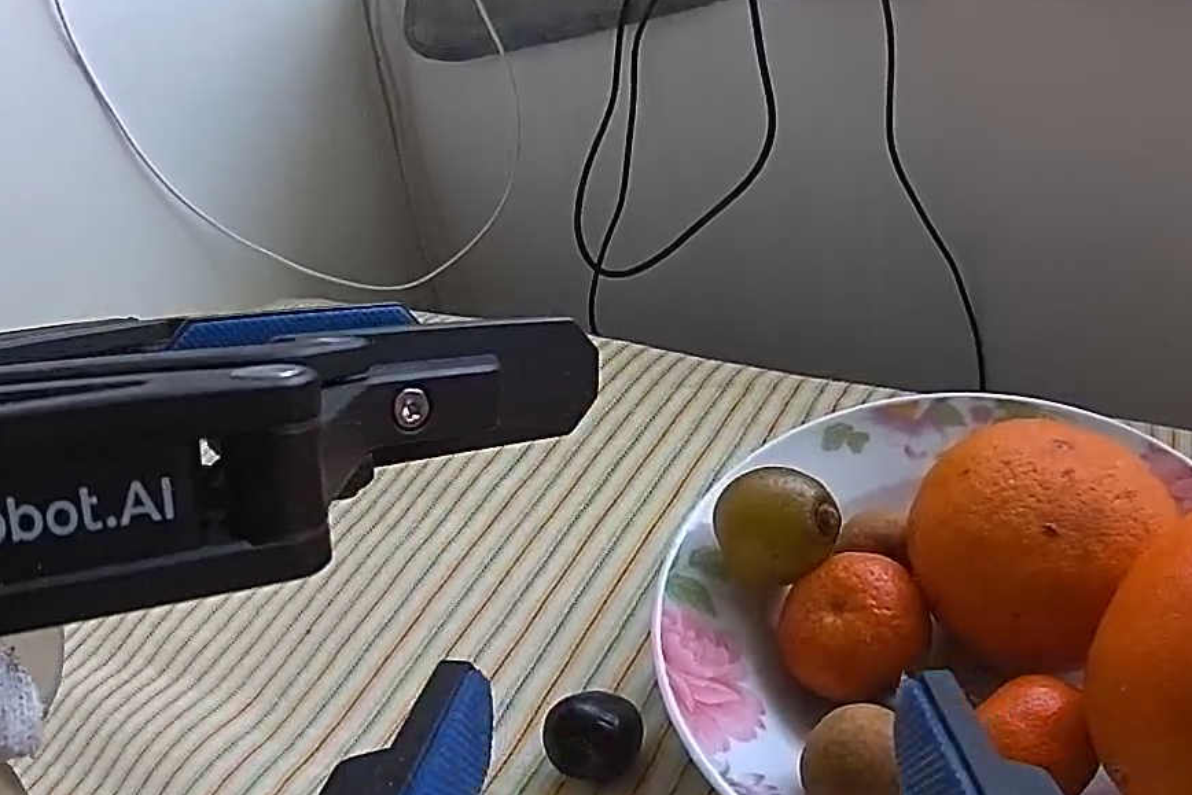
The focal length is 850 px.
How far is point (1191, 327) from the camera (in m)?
0.40
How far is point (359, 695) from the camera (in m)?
0.24
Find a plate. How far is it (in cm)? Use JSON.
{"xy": [736, 713], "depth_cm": 19.5}
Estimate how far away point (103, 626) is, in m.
0.27
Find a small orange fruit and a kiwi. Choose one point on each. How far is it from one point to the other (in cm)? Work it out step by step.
Small orange fruit: at (852, 632), depth: about 19.7 cm
Kiwi: at (775, 521), depth: about 21.5 cm
Offset in the image plane: about 3.1 cm
Depth offset = 21.5 - 19.7 = 1.8 cm
Straight-line distance = sqrt(offset in the image plane^2 + depth offset^2) = sqrt(3.1^2 + 1.8^2) = 3.6 cm
